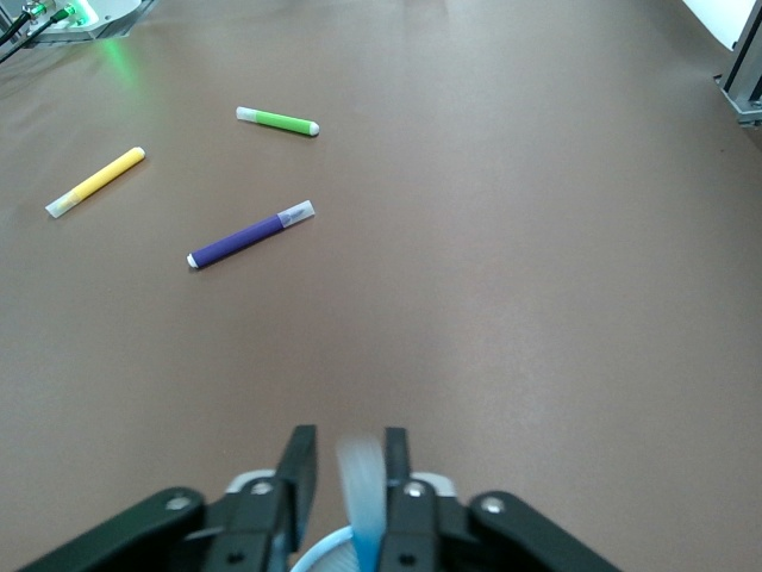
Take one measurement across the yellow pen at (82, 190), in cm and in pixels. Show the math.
Real size ≈ 13.1 cm
Edge pixels: (50, 213), (142, 150)
Size in pixels = √((142 − 50)² + (213 − 150)²) = 112 px
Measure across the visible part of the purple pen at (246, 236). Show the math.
Real size ≈ 13.0 cm
Edge pixels: (190, 263), (312, 206)
Size in pixels = √((312 − 190)² + (263 − 206)²) = 135 px
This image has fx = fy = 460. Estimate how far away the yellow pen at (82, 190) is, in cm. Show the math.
Distance = focal length × real size / size in pixels = 460 × 13.1 / 112 = 53.8 cm
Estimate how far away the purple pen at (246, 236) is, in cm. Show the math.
Distance = focal length × real size / size in pixels = 460 × 13.0 / 135 = 44.3 cm
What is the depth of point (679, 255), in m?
0.374
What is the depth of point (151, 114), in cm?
66.1
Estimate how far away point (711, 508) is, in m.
0.262
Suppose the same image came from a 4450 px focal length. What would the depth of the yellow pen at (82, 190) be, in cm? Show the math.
Distance = focal length × real size / size in pixels = 4450 × 13.1 / 112 = 520.5 cm
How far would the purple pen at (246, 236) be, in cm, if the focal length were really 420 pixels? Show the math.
Distance = focal length × real size / size in pixels = 420 × 13.0 / 135 = 40.4 cm
